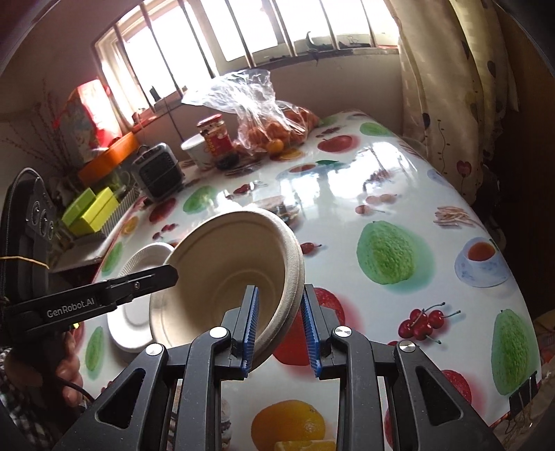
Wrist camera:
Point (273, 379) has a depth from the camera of 166 millimetres.
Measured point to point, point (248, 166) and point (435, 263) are 429 millimetres apart.
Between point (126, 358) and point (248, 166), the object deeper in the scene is point (248, 166).
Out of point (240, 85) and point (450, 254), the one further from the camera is point (240, 85).
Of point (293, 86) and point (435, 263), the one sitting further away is point (293, 86).
